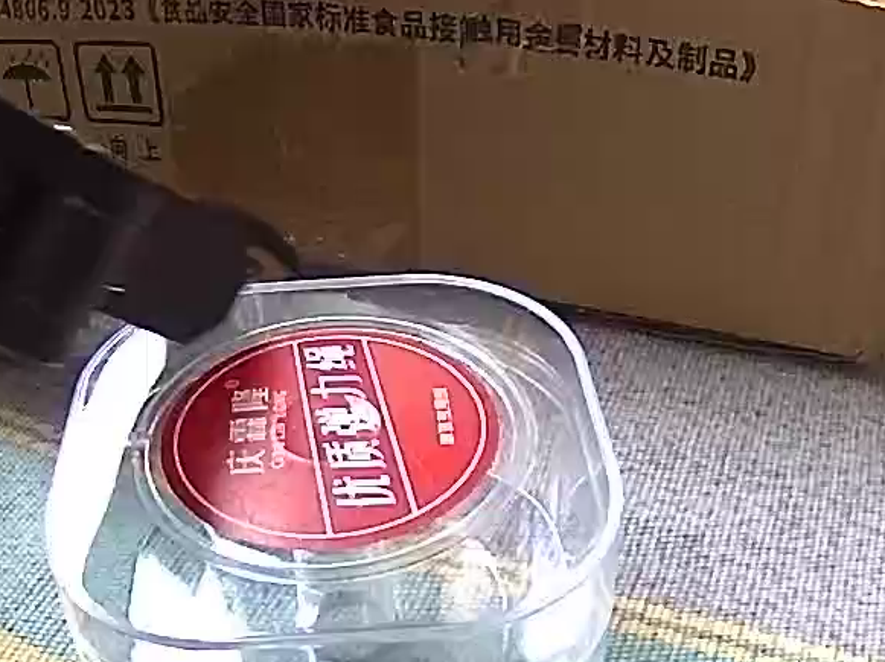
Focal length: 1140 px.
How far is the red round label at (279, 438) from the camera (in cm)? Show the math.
Physical span: about 4.2 cm
Endpoints: (159, 444), (500, 429)
Span in pixels = sqrt((500 - 159)^2 + (444 - 429)^2) = 341 px
Depth = focal length * physical span / span in pixels = 1140 * 4.2 / 341 = 14.0 cm
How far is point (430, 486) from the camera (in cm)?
13.1
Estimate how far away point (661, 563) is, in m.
0.187
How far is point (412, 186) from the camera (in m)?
0.222
